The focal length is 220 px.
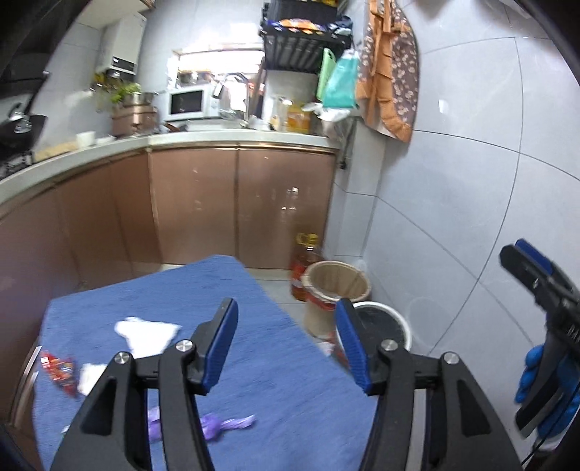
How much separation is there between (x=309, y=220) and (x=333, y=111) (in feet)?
1.82

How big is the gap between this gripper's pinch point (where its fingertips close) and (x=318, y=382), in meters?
0.26

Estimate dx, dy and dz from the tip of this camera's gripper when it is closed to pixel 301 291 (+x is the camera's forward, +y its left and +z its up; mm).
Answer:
(967, -67, -201)

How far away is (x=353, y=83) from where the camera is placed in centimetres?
59.4

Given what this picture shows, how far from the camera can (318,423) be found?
9.57 inches

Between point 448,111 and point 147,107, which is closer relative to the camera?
point 448,111

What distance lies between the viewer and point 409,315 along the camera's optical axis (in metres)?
0.62

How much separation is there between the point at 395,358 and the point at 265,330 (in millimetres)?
363

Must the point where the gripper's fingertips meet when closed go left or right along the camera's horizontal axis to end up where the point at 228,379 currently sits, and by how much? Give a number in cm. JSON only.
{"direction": "left", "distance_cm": 9.4}

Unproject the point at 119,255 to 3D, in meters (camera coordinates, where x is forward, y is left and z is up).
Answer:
(0.694, 0.662, -0.043)

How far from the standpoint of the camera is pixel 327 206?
106.6 centimetres

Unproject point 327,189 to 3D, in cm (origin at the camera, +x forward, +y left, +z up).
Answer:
(102.3, -19.1, 26.1)

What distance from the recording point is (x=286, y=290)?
1193 millimetres

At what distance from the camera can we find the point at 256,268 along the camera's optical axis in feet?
3.96

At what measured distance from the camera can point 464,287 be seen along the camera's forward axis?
398 mm

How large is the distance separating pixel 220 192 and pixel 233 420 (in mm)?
928

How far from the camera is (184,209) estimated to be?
39.49 inches

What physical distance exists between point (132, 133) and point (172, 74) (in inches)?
22.89

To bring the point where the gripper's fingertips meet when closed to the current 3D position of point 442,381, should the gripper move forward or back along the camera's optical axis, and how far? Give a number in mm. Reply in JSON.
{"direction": "back", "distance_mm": 78}

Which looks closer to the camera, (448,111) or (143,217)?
(448,111)

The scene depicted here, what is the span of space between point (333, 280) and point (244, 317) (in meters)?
0.66

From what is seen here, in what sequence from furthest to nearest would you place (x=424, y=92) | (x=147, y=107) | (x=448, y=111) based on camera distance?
1. (x=147, y=107)
2. (x=424, y=92)
3. (x=448, y=111)

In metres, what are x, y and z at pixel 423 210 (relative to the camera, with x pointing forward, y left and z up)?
(0.574, -0.408, 0.102)

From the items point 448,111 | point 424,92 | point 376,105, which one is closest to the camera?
point 448,111

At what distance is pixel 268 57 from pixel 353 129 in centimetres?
74.4

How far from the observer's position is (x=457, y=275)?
1.404ft

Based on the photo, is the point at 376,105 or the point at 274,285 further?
the point at 274,285
